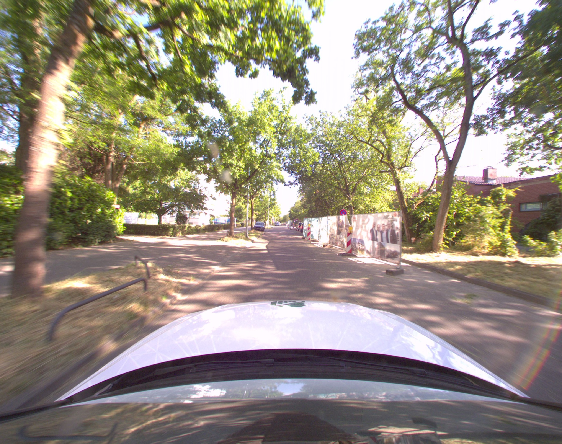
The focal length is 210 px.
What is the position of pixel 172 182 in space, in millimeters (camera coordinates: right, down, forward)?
(-12588, -4198, 23577)

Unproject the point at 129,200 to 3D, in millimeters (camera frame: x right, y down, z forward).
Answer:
(-14527, -1878, 19720)

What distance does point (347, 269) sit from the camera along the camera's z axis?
271 inches

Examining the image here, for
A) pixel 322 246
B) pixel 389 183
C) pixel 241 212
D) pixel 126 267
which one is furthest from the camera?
pixel 241 212

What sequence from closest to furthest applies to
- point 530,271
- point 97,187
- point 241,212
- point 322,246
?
point 530,271 < point 97,187 < point 322,246 < point 241,212

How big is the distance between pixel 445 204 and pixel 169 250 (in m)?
14.5

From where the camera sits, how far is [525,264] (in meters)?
7.85

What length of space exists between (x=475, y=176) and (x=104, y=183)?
133ft

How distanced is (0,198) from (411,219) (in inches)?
888

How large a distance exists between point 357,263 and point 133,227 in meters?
17.2

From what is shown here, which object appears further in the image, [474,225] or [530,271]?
[474,225]

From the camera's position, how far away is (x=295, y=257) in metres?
9.10

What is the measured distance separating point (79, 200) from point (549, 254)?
839 inches

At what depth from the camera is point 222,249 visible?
11.0m

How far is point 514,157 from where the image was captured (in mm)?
12736

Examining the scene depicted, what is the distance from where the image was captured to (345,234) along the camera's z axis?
10.8 metres

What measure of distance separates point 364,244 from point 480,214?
6.94 metres

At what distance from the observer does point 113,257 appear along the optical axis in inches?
294

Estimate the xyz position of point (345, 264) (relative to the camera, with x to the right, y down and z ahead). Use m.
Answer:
(2.23, 1.60, 7.76)

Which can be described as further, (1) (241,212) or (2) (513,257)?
(1) (241,212)

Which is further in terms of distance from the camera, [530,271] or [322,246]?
[322,246]

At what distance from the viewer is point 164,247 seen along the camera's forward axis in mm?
10745

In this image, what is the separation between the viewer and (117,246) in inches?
389
